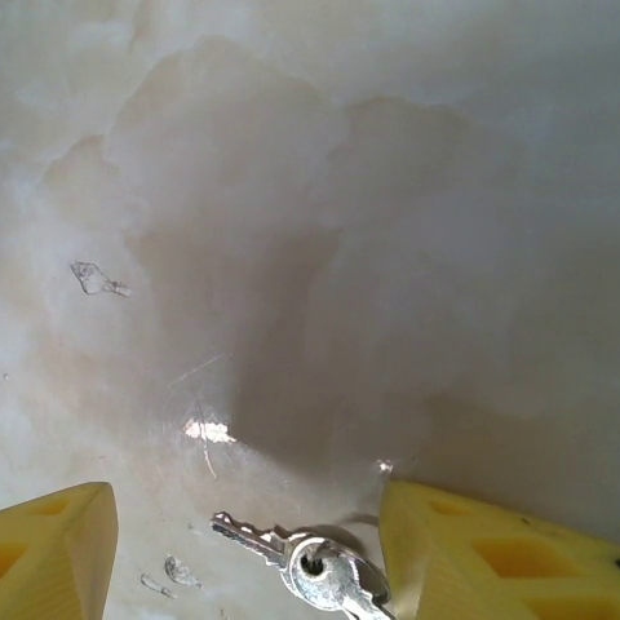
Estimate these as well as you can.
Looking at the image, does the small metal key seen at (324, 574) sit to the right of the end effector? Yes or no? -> Yes
